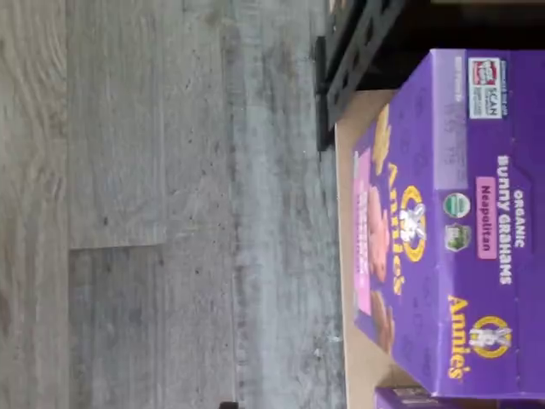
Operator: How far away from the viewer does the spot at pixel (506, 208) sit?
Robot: 200 mm
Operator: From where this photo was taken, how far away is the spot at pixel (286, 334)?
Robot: 460 mm
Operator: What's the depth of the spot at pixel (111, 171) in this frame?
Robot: 465 mm
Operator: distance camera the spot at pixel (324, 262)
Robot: 470 mm
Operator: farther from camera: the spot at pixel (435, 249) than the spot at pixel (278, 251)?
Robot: Nope
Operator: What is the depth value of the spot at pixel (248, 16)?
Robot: 489 mm
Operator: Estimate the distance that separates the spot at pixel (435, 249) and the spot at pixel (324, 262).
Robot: 268 mm
